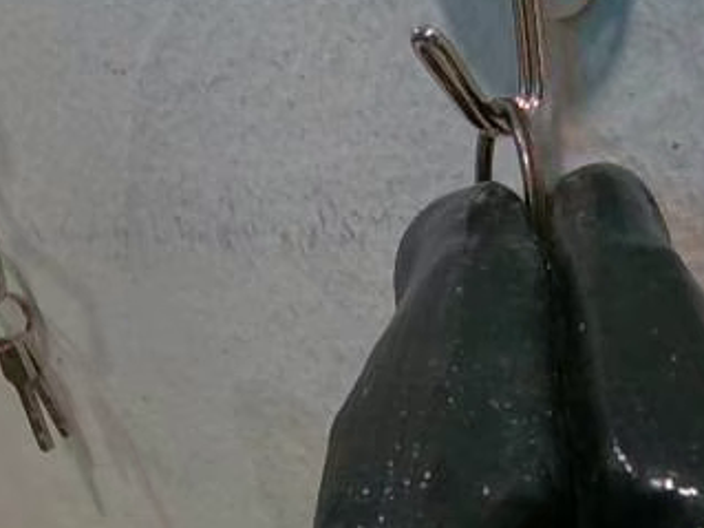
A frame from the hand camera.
The camera sees the spot at (122, 281) at a depth of 24.7 cm.
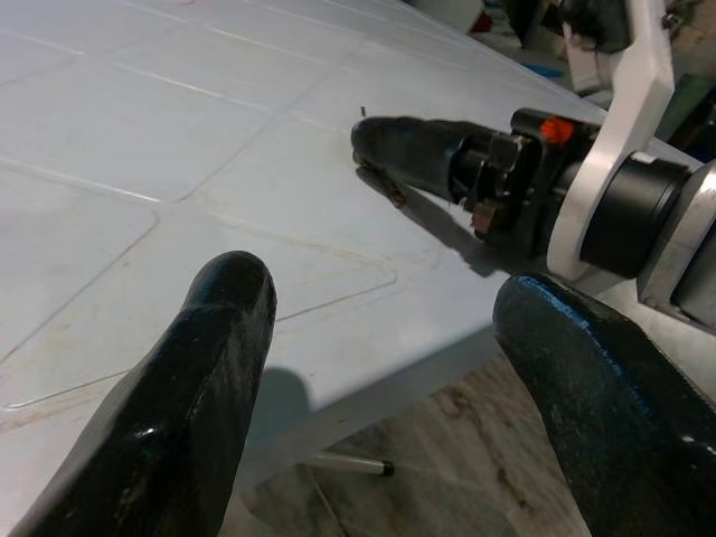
The camera sees the spot at (199, 430) at a depth of 6.0 cm.
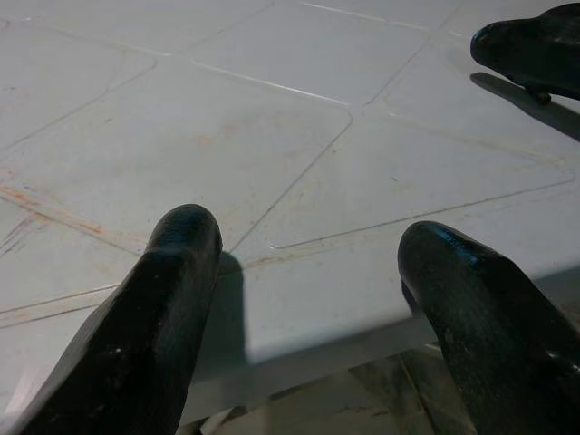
The camera sees the spot at (160, 148) at a depth of 15.1 cm.
